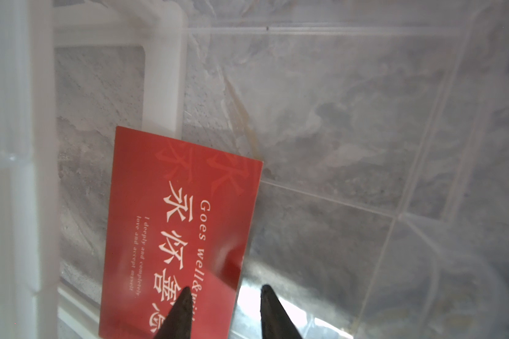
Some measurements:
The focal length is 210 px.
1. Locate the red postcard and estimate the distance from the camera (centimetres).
175,223, 12.1 cm
